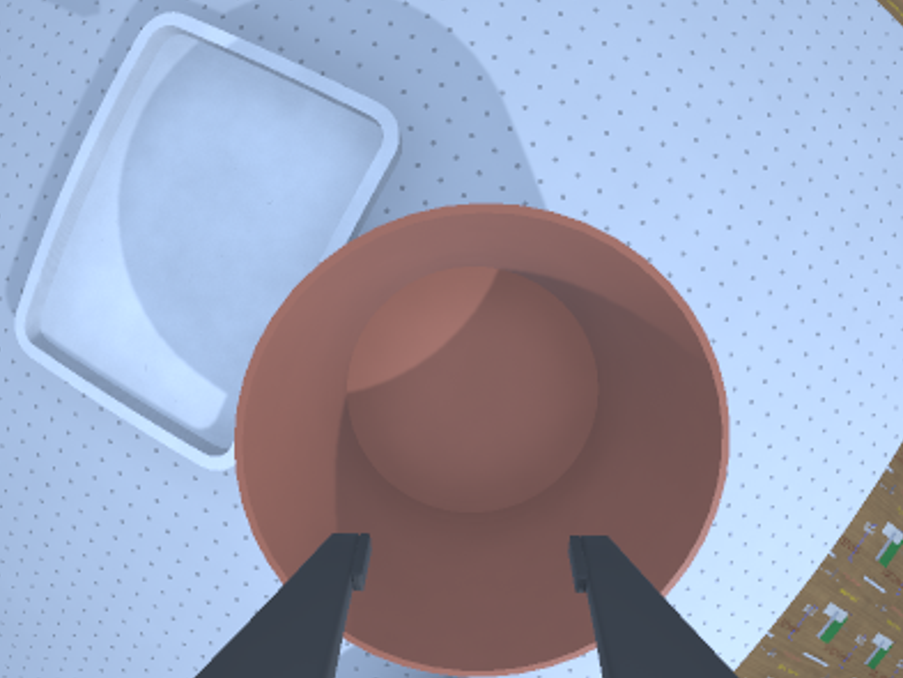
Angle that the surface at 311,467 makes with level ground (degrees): 81°
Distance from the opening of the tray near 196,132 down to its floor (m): 0.016 m
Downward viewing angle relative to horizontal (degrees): 83°
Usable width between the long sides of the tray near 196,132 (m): 0.147 m
